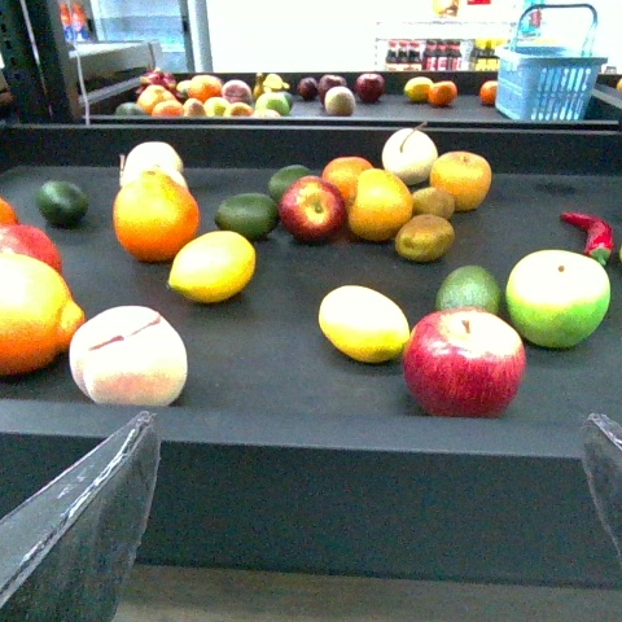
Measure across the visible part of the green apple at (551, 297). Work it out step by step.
Physical size ~ 8.5 cm
Opposite edges: (505, 286), (607, 311)
Size in pixels = sqrt((607 - 505)**2 + (311 - 286)**2) = 105 px
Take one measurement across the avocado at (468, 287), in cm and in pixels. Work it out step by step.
Physical size ~ 5.3 cm
Opposite edges: (440, 285), (498, 291)
Size in pixels = sqrt((498 - 440)**2 + (291 - 285)**2) = 58 px
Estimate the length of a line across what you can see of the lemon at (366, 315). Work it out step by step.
Physical size ~ 6.2 cm
Opposite edges: (347, 355), (379, 291)
Size in pixels = sqrt((379 - 347)**2 + (355 - 291)**2) = 72 px
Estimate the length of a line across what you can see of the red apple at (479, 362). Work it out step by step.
Physical size ~ 8.2 cm
Opposite edges: (402, 359), (525, 364)
Size in pixels = sqrt((525 - 402)**2 + (364 - 359)**2) = 123 px
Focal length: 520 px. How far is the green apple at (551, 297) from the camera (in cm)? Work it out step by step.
Depth = focal length * physical size / size in pixels = 520 * 8.5 / 105 = 42.1 cm
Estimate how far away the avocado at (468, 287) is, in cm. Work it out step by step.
Depth = focal length * physical size / size in pixels = 520 * 5.3 / 58 = 47.5 cm
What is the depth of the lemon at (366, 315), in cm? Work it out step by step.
Depth = focal length * physical size / size in pixels = 520 * 6.2 / 72 = 44.8 cm
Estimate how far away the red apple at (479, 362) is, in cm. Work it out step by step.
Depth = focal length * physical size / size in pixels = 520 * 8.2 / 123 = 34.7 cm
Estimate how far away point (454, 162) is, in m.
0.730
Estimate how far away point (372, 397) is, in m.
0.390
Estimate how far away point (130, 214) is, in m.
0.576
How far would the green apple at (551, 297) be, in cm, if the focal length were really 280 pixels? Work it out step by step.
Depth = focal length * physical size / size in pixels = 280 * 8.5 / 105 = 22.7 cm
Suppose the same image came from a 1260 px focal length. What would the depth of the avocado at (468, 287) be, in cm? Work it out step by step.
Depth = focal length * physical size / size in pixels = 1260 * 5.3 / 58 = 115.1 cm
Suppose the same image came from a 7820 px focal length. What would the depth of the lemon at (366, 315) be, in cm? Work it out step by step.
Depth = focal length * physical size / size in pixels = 7820 * 6.2 / 72 = 673.4 cm
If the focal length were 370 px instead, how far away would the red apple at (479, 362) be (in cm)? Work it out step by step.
Depth = focal length * physical size / size in pixels = 370 * 8.2 / 123 = 24.7 cm
